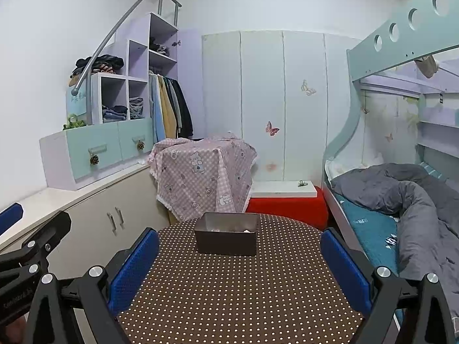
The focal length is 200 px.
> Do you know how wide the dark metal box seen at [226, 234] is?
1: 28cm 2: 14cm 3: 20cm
2
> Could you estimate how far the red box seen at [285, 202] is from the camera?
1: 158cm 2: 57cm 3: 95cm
1
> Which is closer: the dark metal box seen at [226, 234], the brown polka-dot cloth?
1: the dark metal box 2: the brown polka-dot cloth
2
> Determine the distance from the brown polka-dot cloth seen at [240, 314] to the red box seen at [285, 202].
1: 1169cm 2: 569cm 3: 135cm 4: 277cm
3
